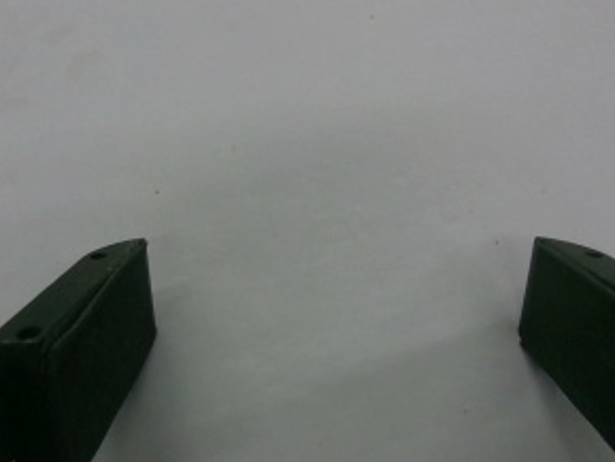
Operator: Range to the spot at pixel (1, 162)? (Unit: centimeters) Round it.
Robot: ~14 centimeters
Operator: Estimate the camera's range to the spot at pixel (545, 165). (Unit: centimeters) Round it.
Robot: ~14 centimeters
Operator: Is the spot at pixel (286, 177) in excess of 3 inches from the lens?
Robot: Yes
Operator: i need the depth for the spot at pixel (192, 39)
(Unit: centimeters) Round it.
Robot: ~16 centimeters
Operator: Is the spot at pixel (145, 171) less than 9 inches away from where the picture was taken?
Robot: Yes
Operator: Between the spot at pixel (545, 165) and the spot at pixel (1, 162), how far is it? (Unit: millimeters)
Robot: ~167 millimeters
